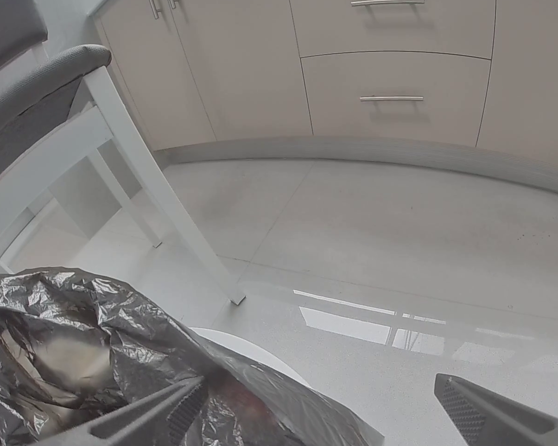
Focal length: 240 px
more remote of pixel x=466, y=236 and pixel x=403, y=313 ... Pixel x=466, y=236.
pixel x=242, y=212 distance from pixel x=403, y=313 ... 49.8 cm.
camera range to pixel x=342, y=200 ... 61.6 cm.
